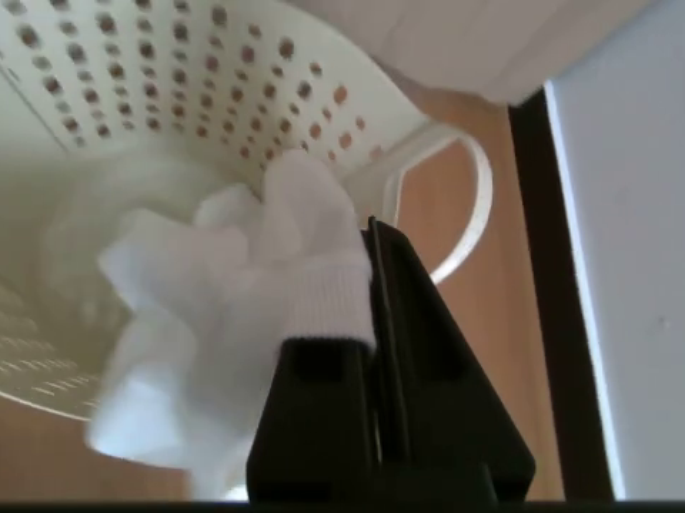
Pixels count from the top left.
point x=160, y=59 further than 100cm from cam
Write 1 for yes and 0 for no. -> 0
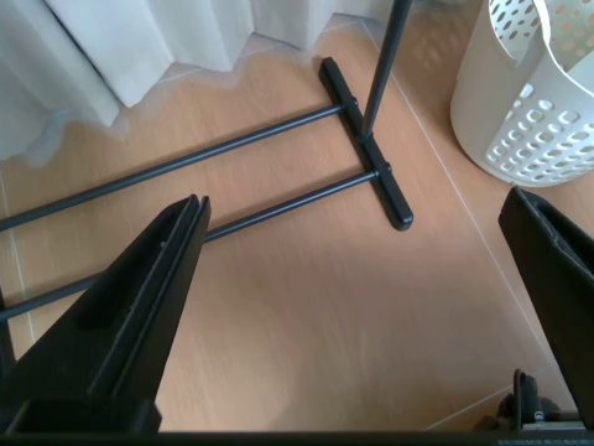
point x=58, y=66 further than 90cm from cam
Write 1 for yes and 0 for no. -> 0
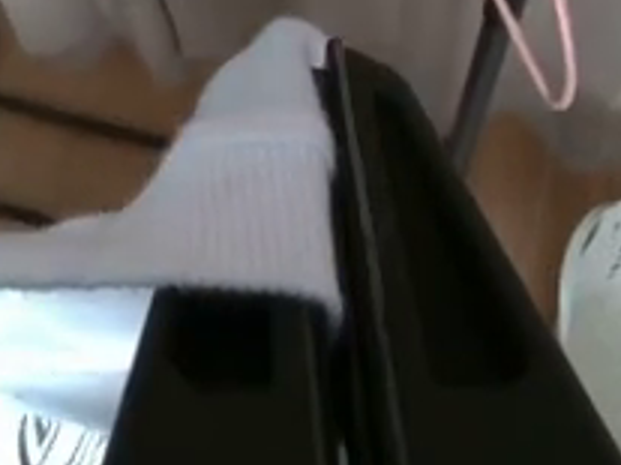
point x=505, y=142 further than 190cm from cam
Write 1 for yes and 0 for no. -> 0
